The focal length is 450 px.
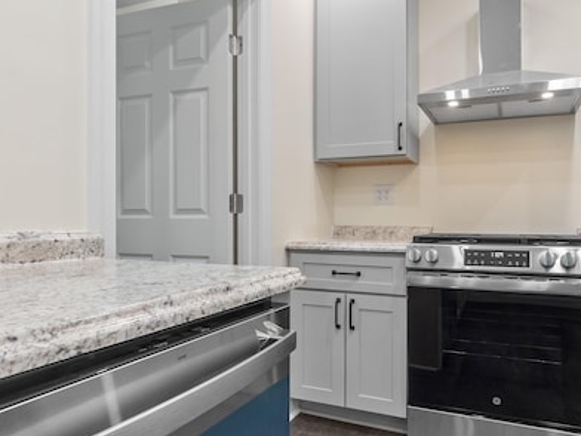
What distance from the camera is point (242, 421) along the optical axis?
720 mm

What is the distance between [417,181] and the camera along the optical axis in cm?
274

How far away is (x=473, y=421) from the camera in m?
1.81

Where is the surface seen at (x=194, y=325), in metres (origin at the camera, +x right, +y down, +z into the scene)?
(-0.14, 0.16, 0.69)

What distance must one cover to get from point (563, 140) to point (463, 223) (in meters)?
0.71

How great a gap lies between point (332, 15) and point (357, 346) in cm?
190

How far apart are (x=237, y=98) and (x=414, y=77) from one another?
3.46 feet

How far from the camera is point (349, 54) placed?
105 inches

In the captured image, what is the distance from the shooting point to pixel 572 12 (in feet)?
7.69

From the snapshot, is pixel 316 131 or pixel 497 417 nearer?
pixel 497 417

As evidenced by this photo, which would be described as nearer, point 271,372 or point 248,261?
point 271,372

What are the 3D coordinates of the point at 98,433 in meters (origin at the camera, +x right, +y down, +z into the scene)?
(-0.19, 0.22, 0.48)

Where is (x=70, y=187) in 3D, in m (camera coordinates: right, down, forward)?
(-0.60, -0.08, 1.37)

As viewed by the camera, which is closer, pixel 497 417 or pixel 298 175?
pixel 497 417

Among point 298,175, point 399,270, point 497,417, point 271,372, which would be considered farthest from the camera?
point 298,175

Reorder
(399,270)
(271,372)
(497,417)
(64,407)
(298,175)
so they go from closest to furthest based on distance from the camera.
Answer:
(64,407) → (271,372) → (497,417) → (399,270) → (298,175)

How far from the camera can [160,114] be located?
249 centimetres

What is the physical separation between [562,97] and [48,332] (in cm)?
235

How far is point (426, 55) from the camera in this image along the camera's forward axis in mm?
2743

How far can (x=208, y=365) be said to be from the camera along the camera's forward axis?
0.66m

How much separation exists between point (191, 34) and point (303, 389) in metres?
1.90

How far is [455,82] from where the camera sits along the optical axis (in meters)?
2.46

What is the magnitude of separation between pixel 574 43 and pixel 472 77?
57 cm
